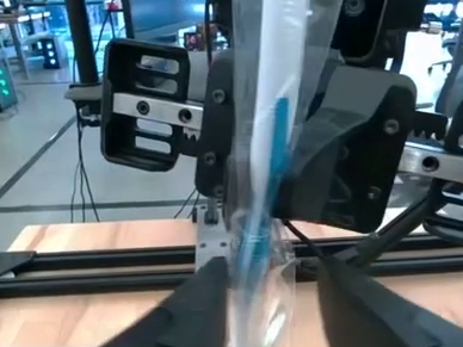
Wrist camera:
- So if I just push forward from here, do I pass within 2 cm of the blue toothbrush near (259, 162)? Reply YES or NO.
- NO
